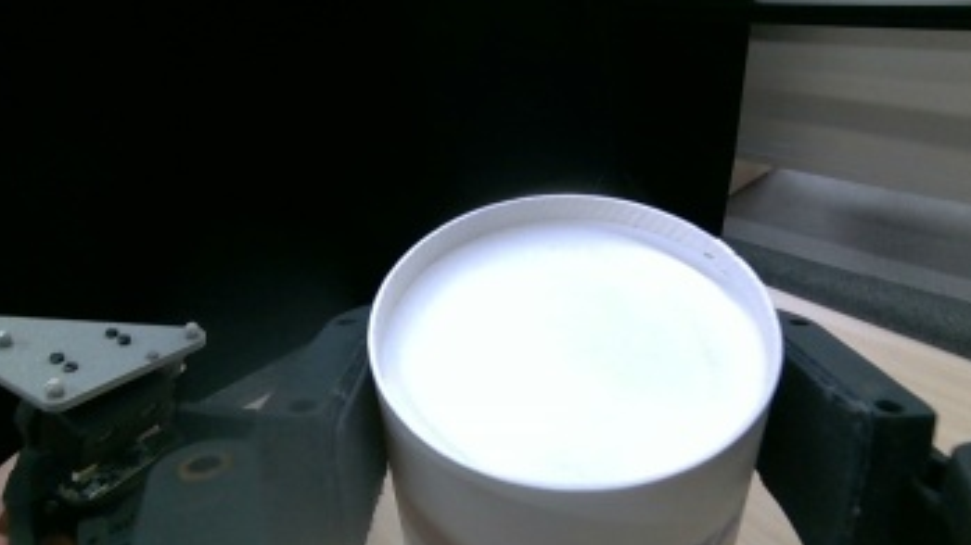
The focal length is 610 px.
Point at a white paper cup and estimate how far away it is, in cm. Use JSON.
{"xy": [574, 337], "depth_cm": 7.8}
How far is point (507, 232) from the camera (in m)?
0.087
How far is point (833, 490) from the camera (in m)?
0.073
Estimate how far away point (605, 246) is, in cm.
8.5
